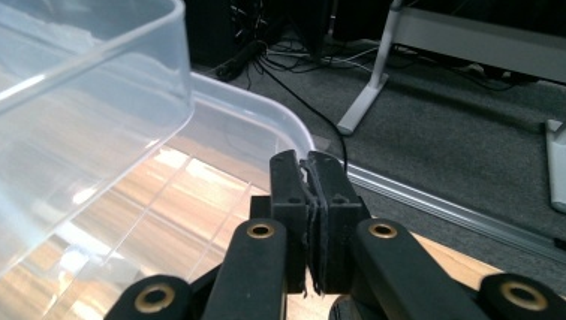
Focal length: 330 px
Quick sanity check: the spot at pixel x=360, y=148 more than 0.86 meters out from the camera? Yes
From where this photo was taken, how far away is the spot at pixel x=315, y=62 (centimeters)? 169.5 centimeters
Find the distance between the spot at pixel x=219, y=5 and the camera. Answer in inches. 51.9 inches
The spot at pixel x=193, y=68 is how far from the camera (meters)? 1.533 meters
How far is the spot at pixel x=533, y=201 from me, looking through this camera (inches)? 44.9 inches
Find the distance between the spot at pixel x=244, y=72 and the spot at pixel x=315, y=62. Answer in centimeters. 37.8 centimeters
